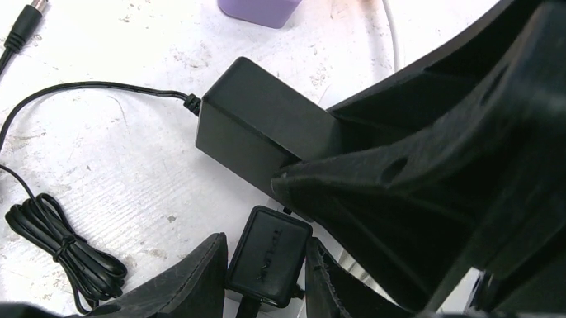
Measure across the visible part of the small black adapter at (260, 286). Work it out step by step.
Actual span ≈ 2.6 cm
Opposite edges: (227, 275), (292, 297)
Apparent span = √((292 − 227)² + (297 − 275)²) = 69 px
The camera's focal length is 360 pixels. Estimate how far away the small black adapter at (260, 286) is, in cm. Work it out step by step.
Depth = focal length × actual span ÷ apparent span = 360 × 2.6 ÷ 69 = 13.6 cm
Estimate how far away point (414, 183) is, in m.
0.08
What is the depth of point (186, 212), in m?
0.21
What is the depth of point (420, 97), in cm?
12.9
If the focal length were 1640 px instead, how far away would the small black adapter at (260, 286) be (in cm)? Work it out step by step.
Depth = focal length × actual span ÷ apparent span = 1640 × 2.6 ÷ 69 = 61.8 cm
